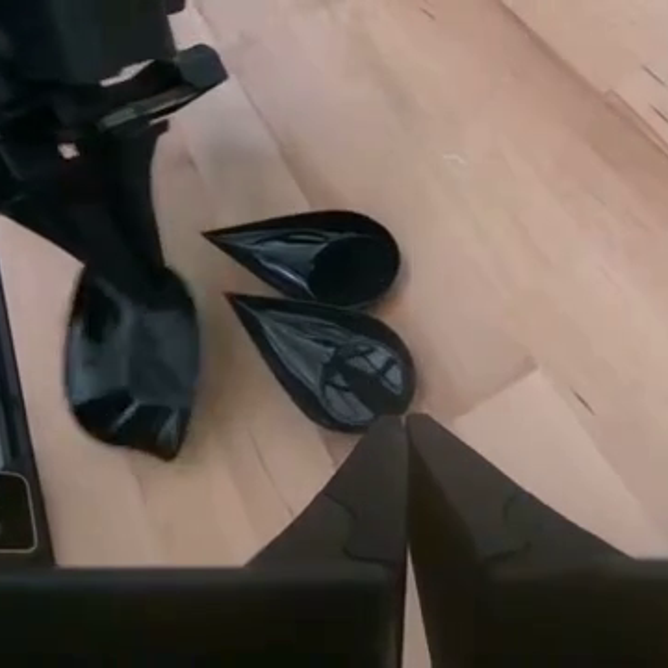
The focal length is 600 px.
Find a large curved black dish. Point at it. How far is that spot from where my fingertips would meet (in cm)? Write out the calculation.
Where the fingertips would meet: at (409, 441), depth ≈ 10.9 cm
Large curved black dish: at (336, 353), depth ≈ 25.6 cm
Ahead = object depth - fingertip depth = 25.6 - 10.9 = 14.7 cm
Right of the fingertips ≈ -1.6 cm
Down from the fingertips ≈ -1.2 cm
Distance = sqrt(ahead^2 + right^2 + down^2) = sqrt(14.7^2 + (-1.6)^2 + (-1.2)^2) = 14.8 cm
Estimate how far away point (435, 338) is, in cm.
25.6
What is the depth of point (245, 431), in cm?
27.4
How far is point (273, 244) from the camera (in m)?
0.282
